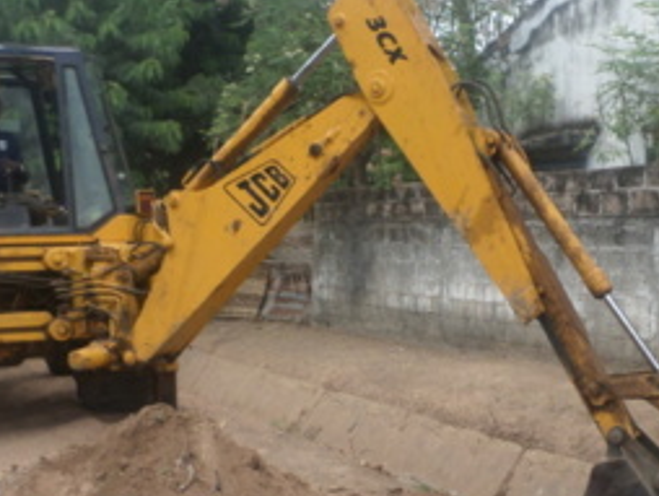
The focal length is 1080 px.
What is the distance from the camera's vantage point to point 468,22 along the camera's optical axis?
37.8 ft

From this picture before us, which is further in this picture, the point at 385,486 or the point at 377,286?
the point at 377,286

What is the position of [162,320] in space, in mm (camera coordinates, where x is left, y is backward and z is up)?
(1014, -6682, -452)

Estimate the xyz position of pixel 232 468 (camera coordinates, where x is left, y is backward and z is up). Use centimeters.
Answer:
(38, -414, -85)

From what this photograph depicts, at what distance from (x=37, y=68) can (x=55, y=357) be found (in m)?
2.02

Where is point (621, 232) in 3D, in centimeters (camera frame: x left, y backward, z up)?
(-211, -773, 11)

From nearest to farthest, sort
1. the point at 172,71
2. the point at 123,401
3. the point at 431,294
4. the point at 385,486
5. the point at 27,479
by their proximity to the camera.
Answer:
the point at 27,479, the point at 385,486, the point at 123,401, the point at 431,294, the point at 172,71

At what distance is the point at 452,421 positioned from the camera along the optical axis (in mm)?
7337

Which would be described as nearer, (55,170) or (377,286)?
(55,170)

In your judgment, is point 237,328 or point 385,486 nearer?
point 385,486

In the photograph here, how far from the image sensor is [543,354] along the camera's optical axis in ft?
27.7

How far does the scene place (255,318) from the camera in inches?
492

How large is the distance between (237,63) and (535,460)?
1023 cm

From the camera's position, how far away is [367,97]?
5.26 meters

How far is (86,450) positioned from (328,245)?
7237mm

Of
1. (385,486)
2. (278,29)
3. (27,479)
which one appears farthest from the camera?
(278,29)

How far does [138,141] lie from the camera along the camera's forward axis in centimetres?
1451

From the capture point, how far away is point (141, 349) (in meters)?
6.83

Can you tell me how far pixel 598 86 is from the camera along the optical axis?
10.9m

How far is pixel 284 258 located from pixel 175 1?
14.1ft

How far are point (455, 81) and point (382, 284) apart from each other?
5.67 meters

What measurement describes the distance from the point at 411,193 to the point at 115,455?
6355 millimetres

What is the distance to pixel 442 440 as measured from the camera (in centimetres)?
721
